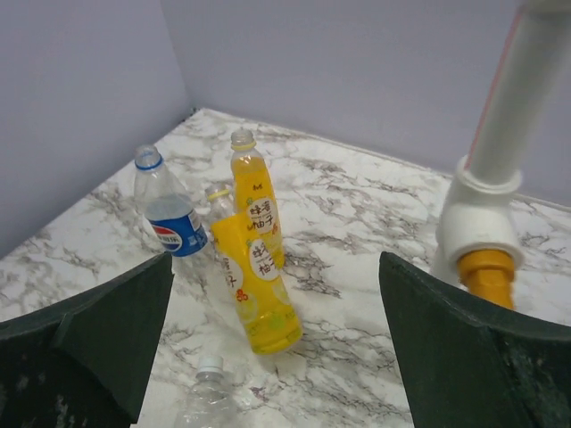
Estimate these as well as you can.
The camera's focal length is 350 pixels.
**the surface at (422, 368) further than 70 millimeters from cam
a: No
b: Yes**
b: Yes

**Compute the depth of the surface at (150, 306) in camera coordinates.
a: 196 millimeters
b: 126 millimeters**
b: 126 millimeters

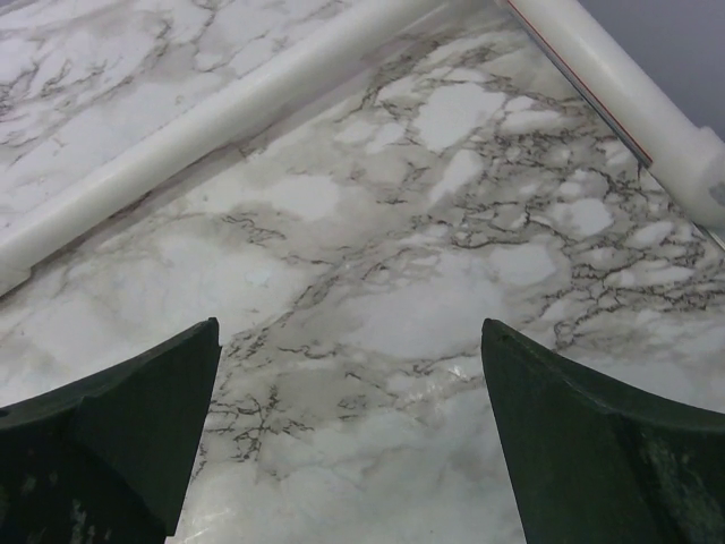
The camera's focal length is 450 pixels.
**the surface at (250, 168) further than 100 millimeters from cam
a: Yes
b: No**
a: Yes

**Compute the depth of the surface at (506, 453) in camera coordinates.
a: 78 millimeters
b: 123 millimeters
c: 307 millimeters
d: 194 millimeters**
b: 123 millimeters

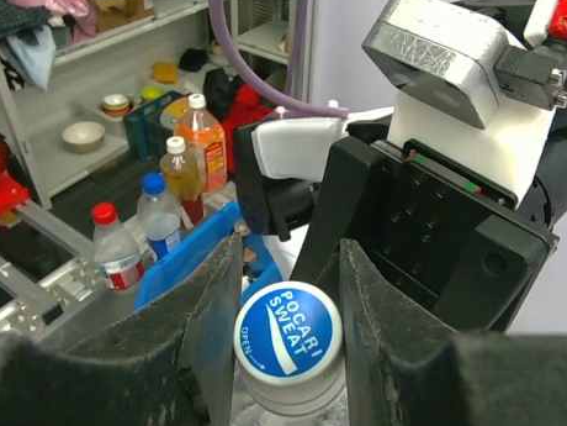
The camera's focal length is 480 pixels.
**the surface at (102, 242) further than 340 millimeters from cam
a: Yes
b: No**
a: Yes

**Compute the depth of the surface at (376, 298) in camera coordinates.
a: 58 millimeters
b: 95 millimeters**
b: 95 millimeters

